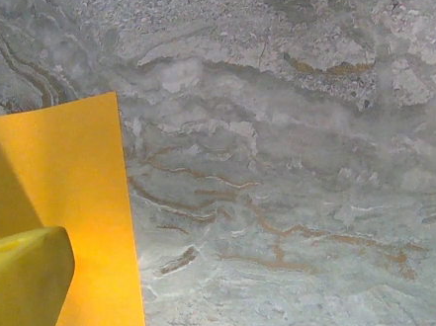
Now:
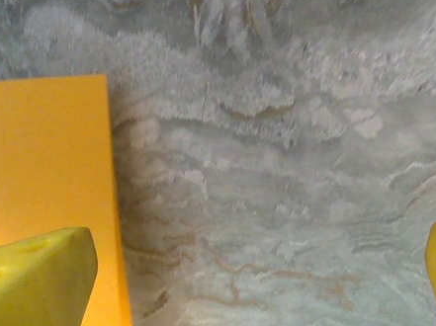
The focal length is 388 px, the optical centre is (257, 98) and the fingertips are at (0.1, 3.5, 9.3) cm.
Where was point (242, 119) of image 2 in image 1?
[310, 72]
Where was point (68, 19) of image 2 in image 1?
out of view
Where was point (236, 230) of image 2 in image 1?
[288, 190]
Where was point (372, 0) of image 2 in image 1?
out of view
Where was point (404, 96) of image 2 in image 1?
out of view
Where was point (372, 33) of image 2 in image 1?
out of view
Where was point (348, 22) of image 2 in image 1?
out of view
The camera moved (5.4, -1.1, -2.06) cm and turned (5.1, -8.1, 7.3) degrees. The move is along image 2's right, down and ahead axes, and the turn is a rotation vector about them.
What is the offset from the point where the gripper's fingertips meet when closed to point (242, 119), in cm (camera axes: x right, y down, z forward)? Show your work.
Same point in image 1: (310, 72)
Lens distortion: small
Corrected for the turn = (310, 72) rotated by (-5.1, 8.1, -7.3) degrees = (365, 96)
Parallax in x = 365 - 242 = 123 px
Pixels from centre = 365 - 257 = 108 px
Depth = (focal length * move right - pixels from centre * move ahead) / parallax = (388 * 5.4 - 108 * (-2.06)) / 123 = (2095.2 - (-222.48)) / 123 = 2317.68 / 123 = 18.8 cm
Right of the camera = (x - centre x) * depth / focal length = (242 - 257) * 18.8 / 388 = -0.7 cm
Down from the camera = (y - centre y) * depth / focal length = (119 - 98) * 18.8 / 388 = 1.0 cm
Offset = (right, down, depth) - fingertips = (-0.7, 1.0, 18.8) - (0.1, 3.5, 9.3) = (-0.8, -2.5, 9.5) cm
Between the fingers? no
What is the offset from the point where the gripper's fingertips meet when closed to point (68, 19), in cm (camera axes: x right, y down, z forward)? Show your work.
Same point in image 1: out of view, so can't triangulate
Estimated depth ≈ 26.2 cm
Right of the camera ≈ -12.9 cm
Down from the camera ≈ -5.4 cm
Offset = (right, down, depth) - fingertips = (-12.9, -5.4, 26.2) - (0.1, 3.5, 9.3) = (-13.0, -8.9, 16.9) cm
Between the fingers? no
